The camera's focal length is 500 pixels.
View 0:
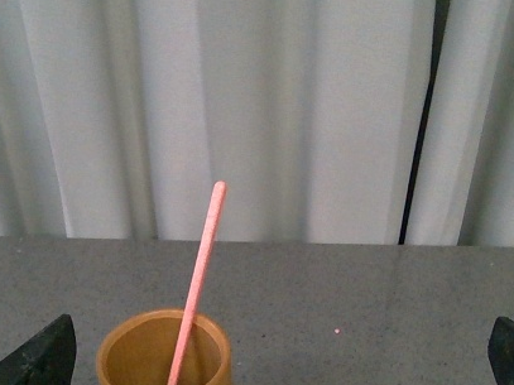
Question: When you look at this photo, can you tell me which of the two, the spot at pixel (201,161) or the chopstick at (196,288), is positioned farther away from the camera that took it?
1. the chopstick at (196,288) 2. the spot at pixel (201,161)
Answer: 2.

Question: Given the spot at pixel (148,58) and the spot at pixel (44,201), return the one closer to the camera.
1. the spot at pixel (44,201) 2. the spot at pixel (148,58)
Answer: 2.

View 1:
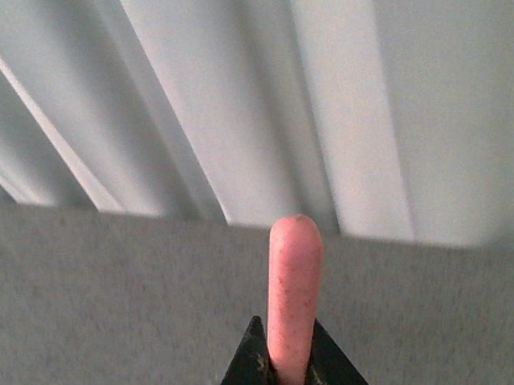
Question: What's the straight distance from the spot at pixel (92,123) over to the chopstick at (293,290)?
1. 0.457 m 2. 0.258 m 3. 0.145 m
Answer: 1.

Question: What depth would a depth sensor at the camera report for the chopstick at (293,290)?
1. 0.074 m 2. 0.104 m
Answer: 1.

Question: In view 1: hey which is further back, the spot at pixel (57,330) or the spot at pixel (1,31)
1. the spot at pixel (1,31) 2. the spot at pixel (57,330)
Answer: 2.

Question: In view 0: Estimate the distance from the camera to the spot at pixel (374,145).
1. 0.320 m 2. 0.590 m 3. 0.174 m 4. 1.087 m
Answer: 2.

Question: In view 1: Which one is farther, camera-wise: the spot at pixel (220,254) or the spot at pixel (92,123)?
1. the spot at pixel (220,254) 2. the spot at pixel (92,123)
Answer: 1.

